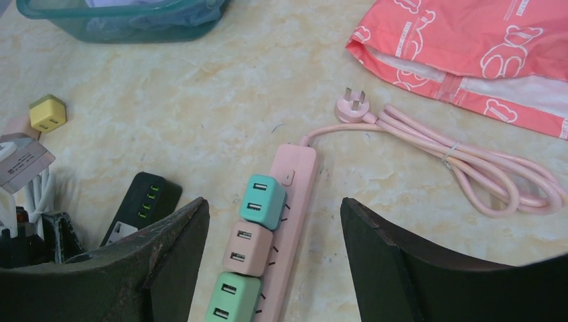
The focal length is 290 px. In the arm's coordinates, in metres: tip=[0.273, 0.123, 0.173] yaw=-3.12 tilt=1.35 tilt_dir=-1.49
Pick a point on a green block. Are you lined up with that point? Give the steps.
Green block: at (237, 290)
Spot straight below the gripper: (317, 254)
Gap right in the image ≈ -0.054 m
Gap up in the image ≈ -0.035 m
Image right, in the arm's axes = (cos(yaw), sin(yaw)) = (cos(-3.12), sin(-3.12)) = (-1.000, -0.022)
Image up, in the arm's axes = (-sin(yaw), cos(yaw)) = (0.022, -1.000)
Move = gap right × image right + gap up × image up = -0.054 × (-1.000, -0.022) + (-0.035) × (0.022, -1.000) = (0.053, 0.036) m
Goal = tip + move = (0.273, 0.123) + (0.053, 0.036) = (0.326, 0.159) m
Length of the move = √(0.053² + 0.036²) = 0.064 m
Lined up (within 0.02 m)? 0.064 ≥ 0.02, so no
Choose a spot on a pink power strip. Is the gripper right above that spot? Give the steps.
Pink power strip: at (295, 164)
Spot straight below the gripper: (317, 254)
Gap right in the image ≈ -0.014 m
Gap up in the image ≈ 0.087 m
Image right, in the arm's axes = (cos(yaw), sin(yaw)) = (cos(-3.12), sin(-3.12)) = (-1.000, -0.022)
Image up, in the arm's axes = (-sin(yaw), cos(yaw)) = (0.022, -1.000)
Move = gap right × image right + gap up × image up = -0.014 × (-1.000, -0.022) + 0.087 × (0.022, -1.000) = (0.016, -0.087) m
Goal = tip + move = (0.273, 0.123) + (0.016, -0.087) = (0.289, 0.036) m
Length of the move = √(0.016² + (-0.087)²) = 0.088 m
Lined up (within 0.02 m)? 0.088 ≥ 0.02, so no
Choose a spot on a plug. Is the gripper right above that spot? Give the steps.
Plug: at (351, 105)
Spot straight below the gripper: (317, 254)
Gap right in the image ≈ 0.050 m
Gap up in the image ≈ 0.151 m
Image right, in the arm's axes = (cos(yaw), sin(yaw)) = (cos(-3.12), sin(-3.12)) = (-1.000, -0.022)
Image up, in the arm's axes = (-sin(yaw), cos(yaw)) = (0.022, -1.000)
Move = gap right × image right + gap up × image up = 0.050 × (-1.000, -0.022) + 0.151 × (0.022, -1.000) = (-0.047, -0.152) m
Goal = tip + move = (0.273, 0.123) + (-0.047, -0.152) = (0.226, -0.029) m
Length of the move = √((-0.047)² + (-0.152)²) = 0.159 m
Lined up (within 0.02 m)? 0.159 ≥ 0.02, so no
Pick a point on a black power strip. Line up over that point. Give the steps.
Black power strip: at (153, 196)
Spot straight below the gripper: (317, 254)
Gap right in the image ≈ -0.182 m
Gap up in the image ≈ 0.068 m
Image right, in the arm's axes = (cos(yaw), sin(yaw)) = (cos(-3.12), sin(-3.12)) = (-1.000, -0.022)
Image up, in the arm's axes = (-sin(yaw), cos(yaw)) = (0.022, -1.000)
Move = gap right × image right + gap up × image up = -0.182 × (-1.000, -0.022) + 0.068 × (0.022, -1.000) = (0.183, -0.064) m
Goal = tip + move = (0.273, 0.123) + (0.183, -0.064) = (0.456, 0.059) m
Length of the move = √(0.183² + (-0.064)²) = 0.194 m
Lined up already (within 0.02 m)? 0.194 ≥ 0.02, so no
